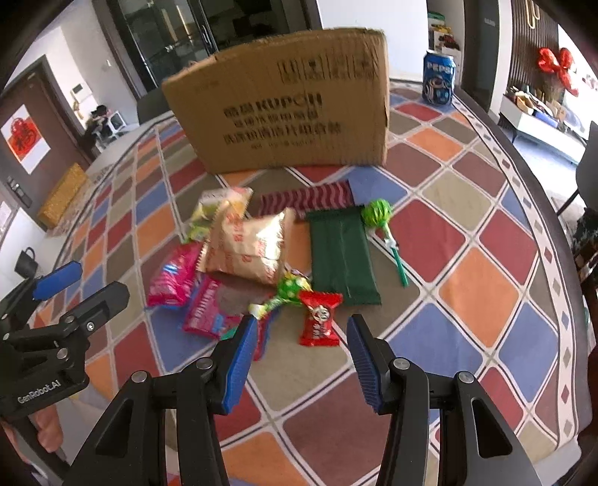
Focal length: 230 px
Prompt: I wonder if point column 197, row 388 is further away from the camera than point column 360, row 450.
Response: No

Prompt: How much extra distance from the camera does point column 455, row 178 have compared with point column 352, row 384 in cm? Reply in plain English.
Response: Approximately 7.4 centimetres.

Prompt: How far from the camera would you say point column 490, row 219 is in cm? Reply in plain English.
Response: Estimated at 17.6 centimetres.

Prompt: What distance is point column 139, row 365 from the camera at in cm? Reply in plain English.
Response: Approximately 16.7 centimetres.

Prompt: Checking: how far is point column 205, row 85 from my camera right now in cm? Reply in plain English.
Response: Approximately 16.4 centimetres.

